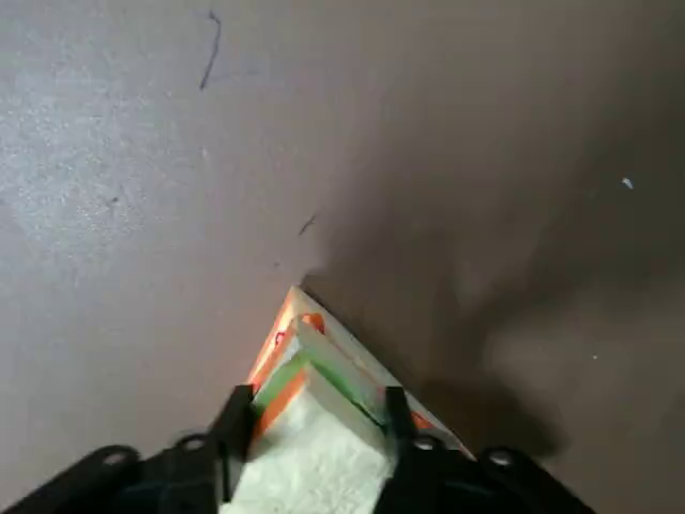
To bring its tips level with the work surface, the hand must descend 23 millimetres.
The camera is 126 millimetres above the work surface.
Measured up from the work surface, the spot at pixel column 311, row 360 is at 42 millimetres.
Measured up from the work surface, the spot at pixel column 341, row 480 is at 64 millimetres.
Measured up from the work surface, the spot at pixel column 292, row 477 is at 64 millimetres.
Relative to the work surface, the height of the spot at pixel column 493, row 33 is 0 millimetres.
